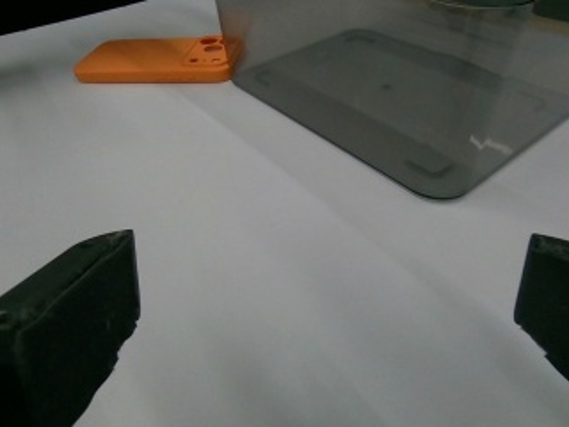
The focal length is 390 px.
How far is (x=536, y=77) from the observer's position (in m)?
0.183

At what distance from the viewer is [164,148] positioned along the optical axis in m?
0.270

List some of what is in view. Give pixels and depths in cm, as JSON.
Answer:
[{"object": "case", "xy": [153, 61], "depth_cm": 35.3}, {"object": "box", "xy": [416, 98], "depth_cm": 18.5}]

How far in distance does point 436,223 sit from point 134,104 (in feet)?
0.848

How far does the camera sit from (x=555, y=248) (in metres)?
0.080

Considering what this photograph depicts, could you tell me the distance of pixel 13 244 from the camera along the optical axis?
0.710ft

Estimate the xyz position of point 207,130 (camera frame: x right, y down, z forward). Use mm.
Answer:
(-56, -60, 283)

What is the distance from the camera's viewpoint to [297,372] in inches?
5.90

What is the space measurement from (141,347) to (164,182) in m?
0.111

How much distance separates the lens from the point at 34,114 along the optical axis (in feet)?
1.076

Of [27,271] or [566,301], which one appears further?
[27,271]

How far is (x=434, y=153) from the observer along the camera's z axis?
0.638 feet

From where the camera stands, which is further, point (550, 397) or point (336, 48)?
point (336, 48)

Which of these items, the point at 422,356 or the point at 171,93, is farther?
the point at 171,93

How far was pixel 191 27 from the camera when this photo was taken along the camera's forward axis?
1.461 ft

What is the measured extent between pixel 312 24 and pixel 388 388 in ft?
0.607

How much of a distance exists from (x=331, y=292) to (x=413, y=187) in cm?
8.1

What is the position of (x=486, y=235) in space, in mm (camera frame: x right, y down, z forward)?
(100, 11, 191)
